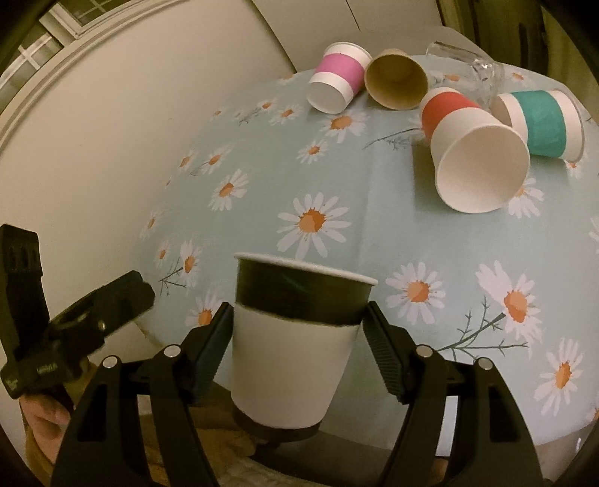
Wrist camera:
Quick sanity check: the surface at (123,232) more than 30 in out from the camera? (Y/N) N.
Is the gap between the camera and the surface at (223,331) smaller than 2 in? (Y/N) N.
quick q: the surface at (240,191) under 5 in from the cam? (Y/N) N.
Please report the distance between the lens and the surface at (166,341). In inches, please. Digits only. 8.3
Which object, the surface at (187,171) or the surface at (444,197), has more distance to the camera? surface at (187,171)
